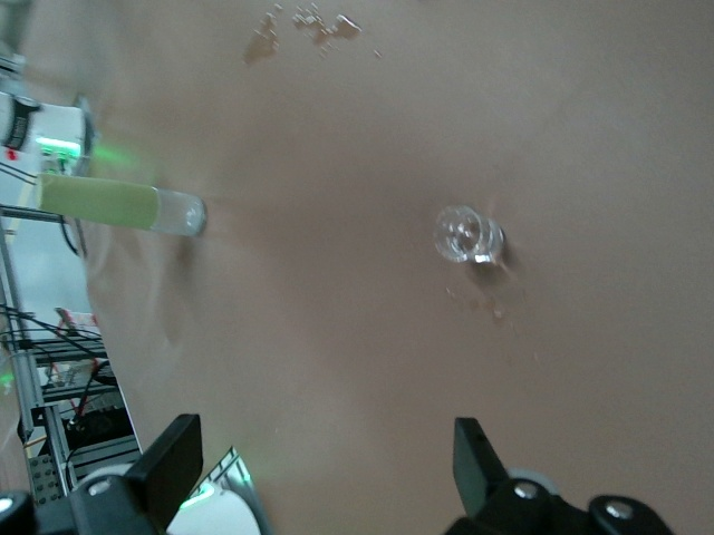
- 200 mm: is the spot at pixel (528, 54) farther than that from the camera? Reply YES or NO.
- YES
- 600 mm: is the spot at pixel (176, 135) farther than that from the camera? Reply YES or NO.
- YES
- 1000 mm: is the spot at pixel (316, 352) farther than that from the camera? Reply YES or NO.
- NO
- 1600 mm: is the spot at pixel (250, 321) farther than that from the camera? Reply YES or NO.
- NO
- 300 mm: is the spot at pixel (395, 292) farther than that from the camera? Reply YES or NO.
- YES
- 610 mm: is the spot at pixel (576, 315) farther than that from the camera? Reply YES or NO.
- NO
